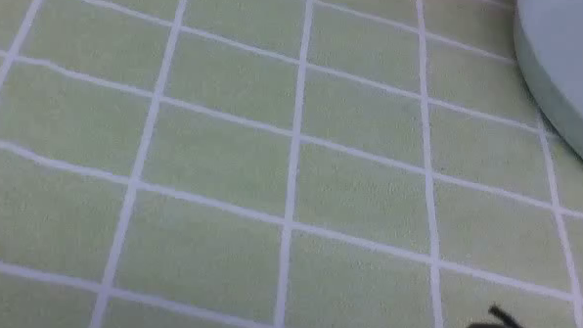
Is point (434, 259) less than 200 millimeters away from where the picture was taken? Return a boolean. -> false
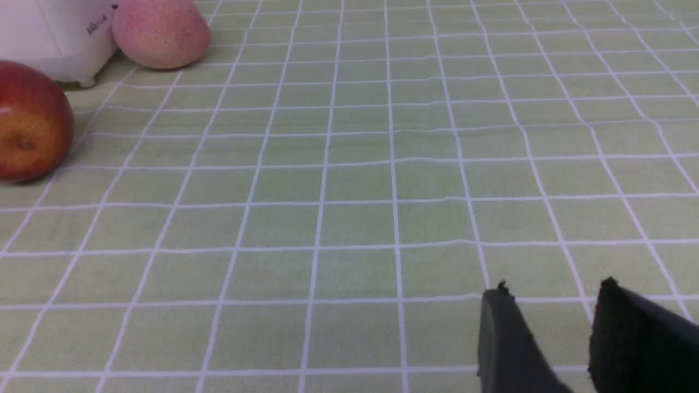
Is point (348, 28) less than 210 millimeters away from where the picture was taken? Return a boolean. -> false
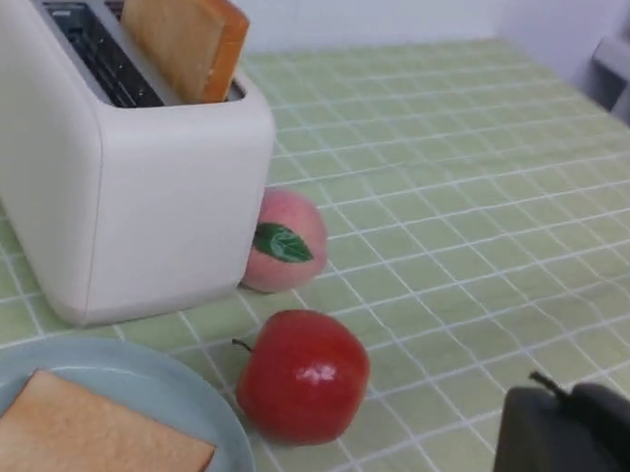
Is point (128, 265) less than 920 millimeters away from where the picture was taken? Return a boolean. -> true
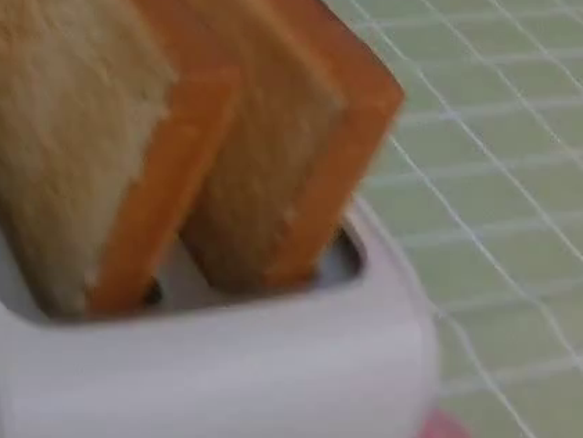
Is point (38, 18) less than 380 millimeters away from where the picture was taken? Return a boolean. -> true
